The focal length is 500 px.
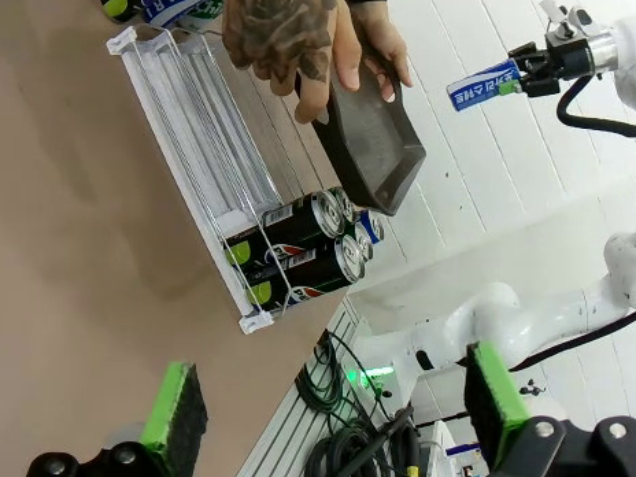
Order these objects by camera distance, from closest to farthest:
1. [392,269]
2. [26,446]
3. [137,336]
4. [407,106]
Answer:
[26,446] < [137,336] < [407,106] < [392,269]

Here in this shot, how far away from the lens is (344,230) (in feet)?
1.88

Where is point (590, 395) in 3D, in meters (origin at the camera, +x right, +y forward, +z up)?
(1.481, 2.367, -0.890)

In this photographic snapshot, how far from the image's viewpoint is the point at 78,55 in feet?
1.51

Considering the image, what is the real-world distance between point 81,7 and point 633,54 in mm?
840

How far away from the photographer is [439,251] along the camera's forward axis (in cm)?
221.0

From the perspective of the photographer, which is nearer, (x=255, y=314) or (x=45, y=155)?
(x=45, y=155)

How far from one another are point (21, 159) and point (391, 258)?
2023mm

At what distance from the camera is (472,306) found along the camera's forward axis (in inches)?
42.33

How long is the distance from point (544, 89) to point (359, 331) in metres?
0.73

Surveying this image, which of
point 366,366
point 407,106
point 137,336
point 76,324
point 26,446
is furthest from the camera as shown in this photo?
point 407,106

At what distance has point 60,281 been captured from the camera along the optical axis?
37.0cm

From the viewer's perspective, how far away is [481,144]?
6.478 feet

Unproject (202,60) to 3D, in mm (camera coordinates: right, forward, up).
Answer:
(-171, 679, 255)

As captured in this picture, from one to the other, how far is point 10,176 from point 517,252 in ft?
6.86

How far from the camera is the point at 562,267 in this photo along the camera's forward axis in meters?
2.07

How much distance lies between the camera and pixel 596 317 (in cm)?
88.4

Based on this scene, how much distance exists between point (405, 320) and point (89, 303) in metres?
2.12

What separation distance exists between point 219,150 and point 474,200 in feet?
5.38

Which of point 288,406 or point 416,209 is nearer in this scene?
point 288,406

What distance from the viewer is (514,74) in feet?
2.51

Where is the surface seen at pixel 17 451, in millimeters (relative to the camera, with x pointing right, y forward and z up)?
(-210, 280, -150)
